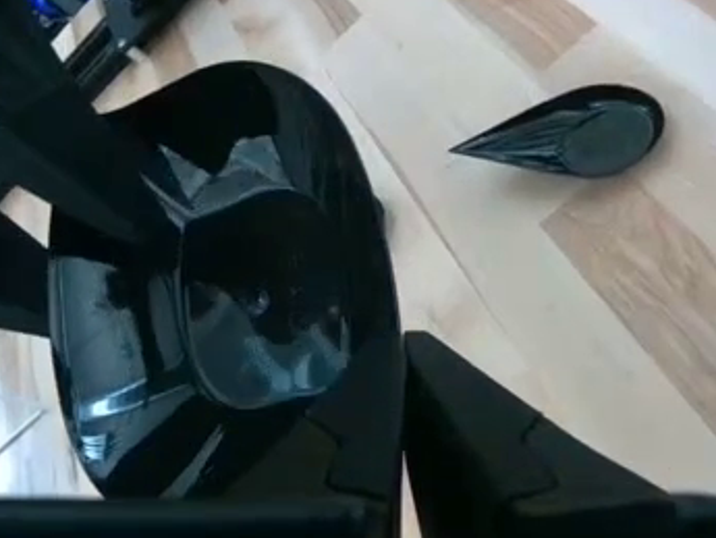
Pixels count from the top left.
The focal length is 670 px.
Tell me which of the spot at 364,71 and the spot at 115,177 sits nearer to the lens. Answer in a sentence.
The closer one is the spot at 115,177.
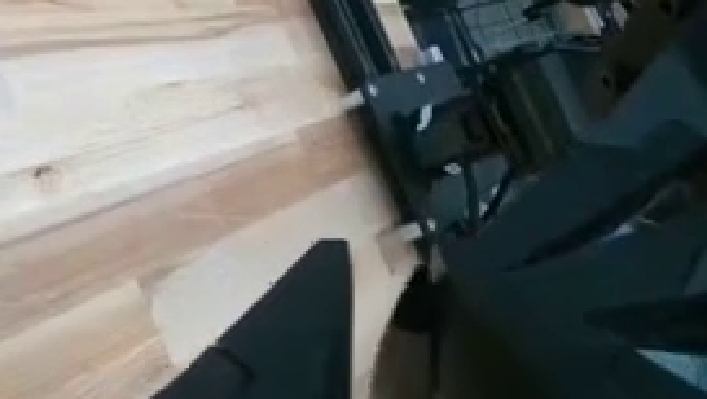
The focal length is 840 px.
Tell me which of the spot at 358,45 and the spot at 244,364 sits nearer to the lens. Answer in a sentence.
The closer one is the spot at 244,364.
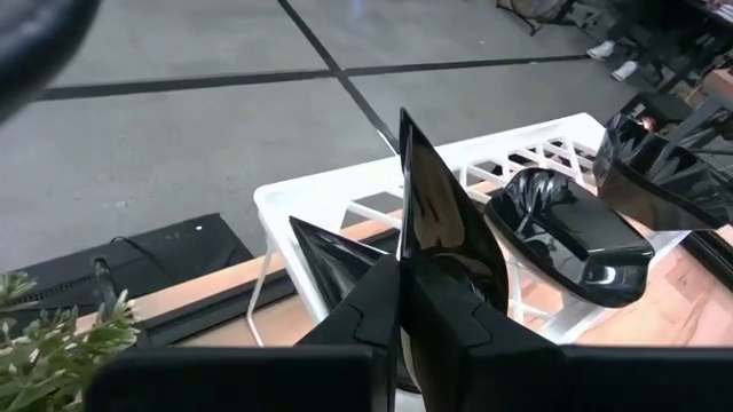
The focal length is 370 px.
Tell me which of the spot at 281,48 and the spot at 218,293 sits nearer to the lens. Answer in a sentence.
The closer one is the spot at 218,293.
